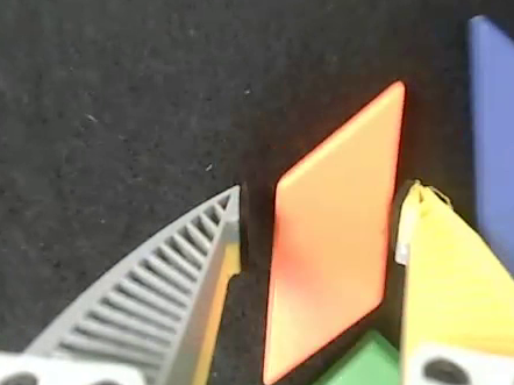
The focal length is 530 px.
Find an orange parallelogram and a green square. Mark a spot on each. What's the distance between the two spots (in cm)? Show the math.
Orange parallelogram: pixel (334, 199), depth ≈ 11.5 cm
Green square: pixel (362, 380), depth ≈ 12.1 cm
Difference in the image plane ≈ 4.2 cm
Depth difference = 12.1 - 11.5 = 0.6 cm
Total distance = √(difference in the image plane² + depth difference²) = √(4.2² + 0.6²) = 4.2 cm
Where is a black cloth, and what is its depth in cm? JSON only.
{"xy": [148, 28], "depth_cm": 11.6}
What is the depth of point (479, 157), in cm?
11.4
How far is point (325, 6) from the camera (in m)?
0.111
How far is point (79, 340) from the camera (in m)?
0.081
